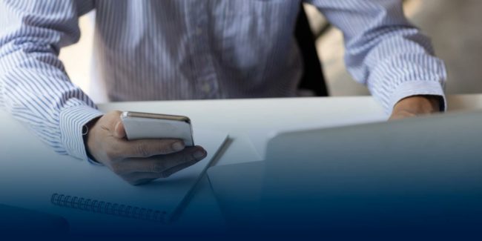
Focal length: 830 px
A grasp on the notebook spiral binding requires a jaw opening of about 1.2 cm.
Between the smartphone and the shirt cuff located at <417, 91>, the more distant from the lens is the shirt cuff.
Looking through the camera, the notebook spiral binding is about 97.8 cm away.
